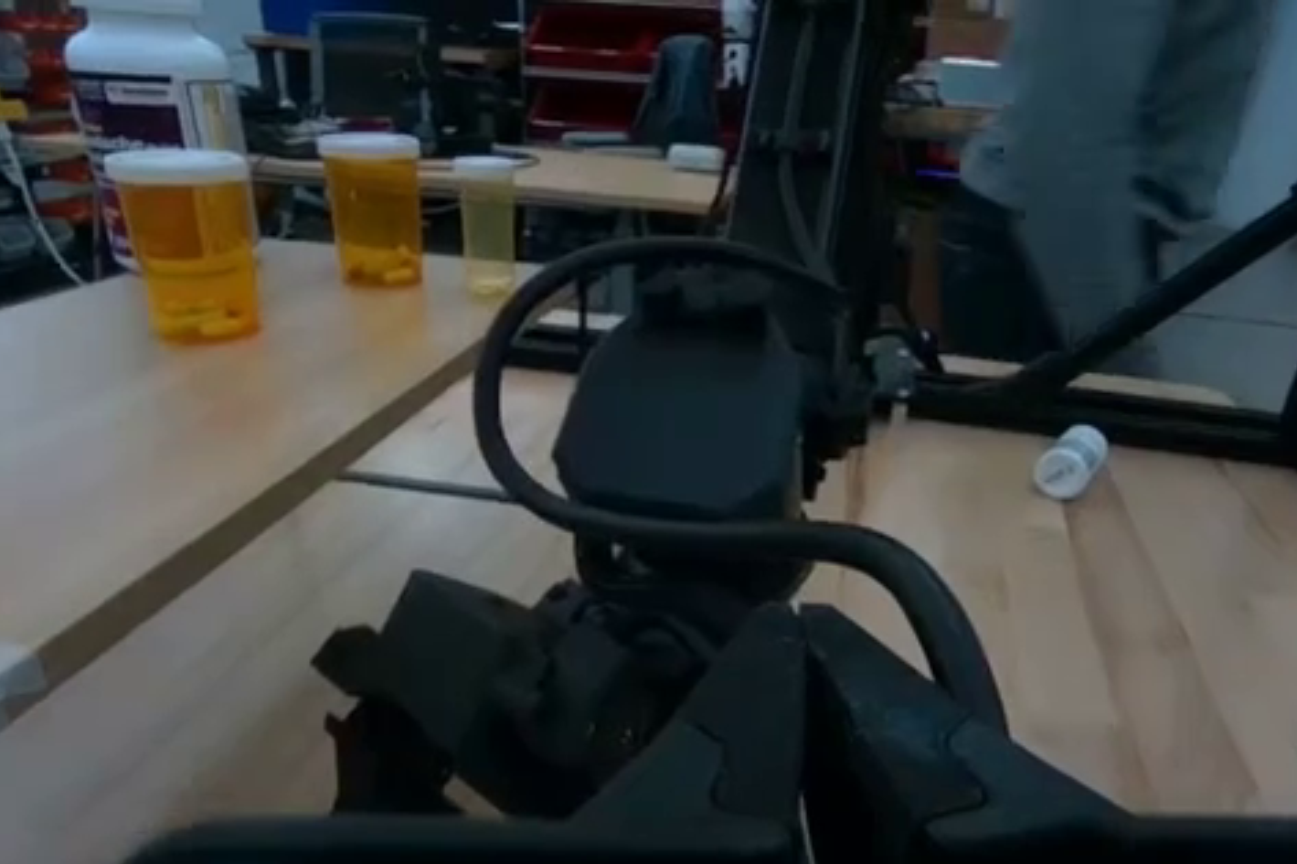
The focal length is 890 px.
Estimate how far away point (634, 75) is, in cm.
365.0
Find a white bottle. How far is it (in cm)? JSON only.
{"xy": [154, 86], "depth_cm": 38.3}
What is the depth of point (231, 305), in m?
0.344
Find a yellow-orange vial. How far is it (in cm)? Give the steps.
Position in the image: (179, 187)
Opposite edges: (174, 148), (197, 342)
Size in the image = √((197 − 174)² + (342 − 148)²) = 195 px
Real size ≈ 7.0 cm
Depth = focal length × real size ÷ size in the image = 890 × 7.0 ÷ 195 = 31.9 cm
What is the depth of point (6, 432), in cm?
26.1
